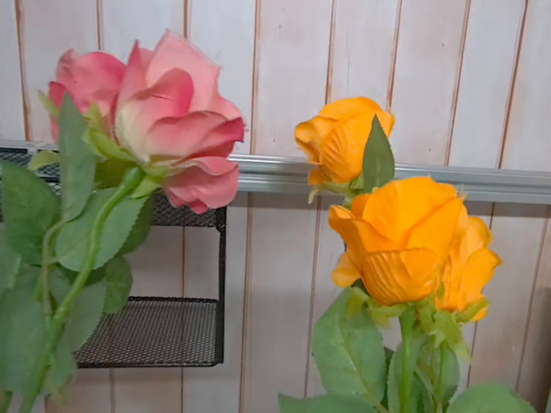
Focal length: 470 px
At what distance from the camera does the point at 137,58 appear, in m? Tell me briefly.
The point at 137,58 sits 0.221 metres from the camera.
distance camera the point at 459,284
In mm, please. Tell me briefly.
The range from the camera to the point at 459,284 is 229 millimetres.
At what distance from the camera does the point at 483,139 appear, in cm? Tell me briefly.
The point at 483,139 lies at roughly 49.5 centimetres from the camera.
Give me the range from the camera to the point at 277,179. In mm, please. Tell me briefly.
The range from the camera to the point at 277,179 is 445 millimetres.
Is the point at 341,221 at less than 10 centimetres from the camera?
no
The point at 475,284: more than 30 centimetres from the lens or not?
no
